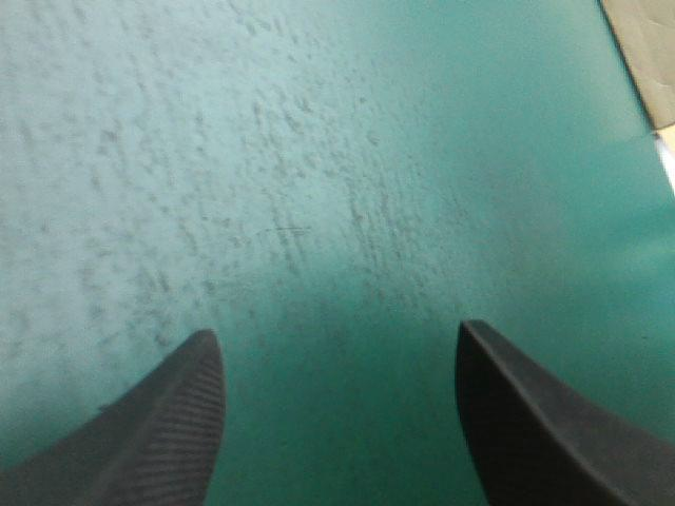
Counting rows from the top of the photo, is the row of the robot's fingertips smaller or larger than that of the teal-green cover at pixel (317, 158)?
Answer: Larger.
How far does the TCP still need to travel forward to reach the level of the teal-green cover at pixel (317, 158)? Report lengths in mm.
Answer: 166 mm.
